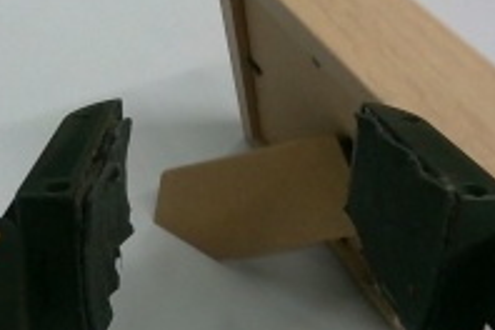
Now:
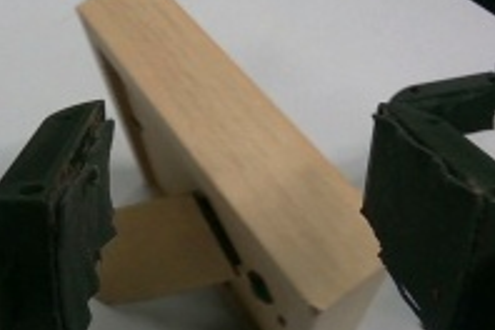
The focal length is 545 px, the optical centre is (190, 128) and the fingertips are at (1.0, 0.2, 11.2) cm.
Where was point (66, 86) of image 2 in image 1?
[159, 35]
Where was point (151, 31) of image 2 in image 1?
out of view
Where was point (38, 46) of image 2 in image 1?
out of view
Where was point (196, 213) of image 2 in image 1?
[331, 157]
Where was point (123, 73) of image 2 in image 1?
out of view
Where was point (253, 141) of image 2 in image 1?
[432, 64]
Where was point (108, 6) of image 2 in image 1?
out of view
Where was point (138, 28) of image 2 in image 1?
out of view
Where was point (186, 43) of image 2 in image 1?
out of view
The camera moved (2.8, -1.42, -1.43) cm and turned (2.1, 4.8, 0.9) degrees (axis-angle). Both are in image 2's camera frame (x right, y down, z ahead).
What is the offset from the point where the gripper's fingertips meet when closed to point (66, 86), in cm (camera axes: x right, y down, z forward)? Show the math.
Match in image 1: (159, 35)
Lens distortion: small
With the camera's turn undone = (159, 35) rotated by (-2.1, -4.8, -0.9) degrees = (112, 56)
Shift in x = 112 - 66 = 46 px
Pixels from centre = 112 - 190 = -78 px
Depth = (focal length × move right - pixels from centre × move ahead) / shift = (545 × 2.8 - (-78) × (-1.43)) / 46 = (1526 - 111.54) / 46 = 1414.46 / 46 = 30.7 cm
Right of the camera = (x - centre x) × depth / focal length = (66 - 190) × 30.7 / 545 = -7.0 cm
Down from the camera = (y - centre y) × depth / focal length = (86 - 128) × 30.7 / 545 = -2.4 cm
From the fingertips = (right, down, depth) - fingertips = (-7.0, -2.4, 30.7) - (1.0, 0.2, 11.2) = (-8.0, -2.6, 19.5) cm
Between the fingers? no
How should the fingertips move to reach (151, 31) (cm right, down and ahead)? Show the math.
Match in image 1: out of view, so can't triangulate
Estimated depth ≈ 16.9 cm
Right of the camera = (x - centre x) × depth / focal length = (151 - 190) × 16.9 / 545 = -1.2 cm
Down from the camera = (y - centre y) × depth / focal length = (31 - 128) × 16.9 / 545 = -3.0 cm
From the fingertips = (right, down, depth) - fingertips = (-1.2, -3.0, 16.9) - (1.0, 0.2, 11.2) = (-2.2, -3.2, 5.7) cm
Between the fingers? no
